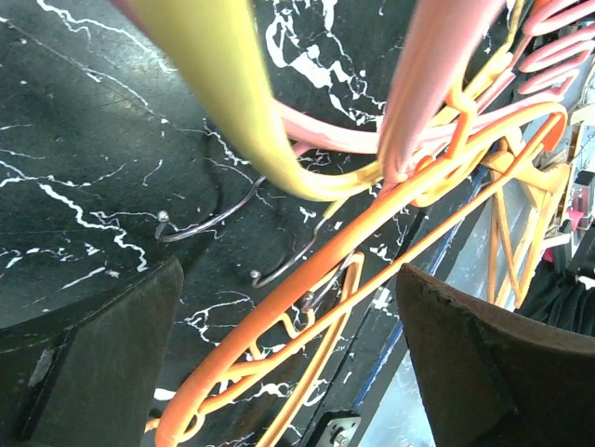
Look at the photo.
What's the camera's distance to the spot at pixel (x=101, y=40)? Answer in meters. 0.13 m
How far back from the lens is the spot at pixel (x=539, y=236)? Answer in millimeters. 573 mm
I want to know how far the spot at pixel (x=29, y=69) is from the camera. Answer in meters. 0.12 m
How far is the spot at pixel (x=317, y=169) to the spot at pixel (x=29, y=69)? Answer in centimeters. 15 cm
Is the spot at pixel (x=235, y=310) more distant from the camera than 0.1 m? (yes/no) Yes
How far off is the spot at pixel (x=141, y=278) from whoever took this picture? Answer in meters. 0.12 m
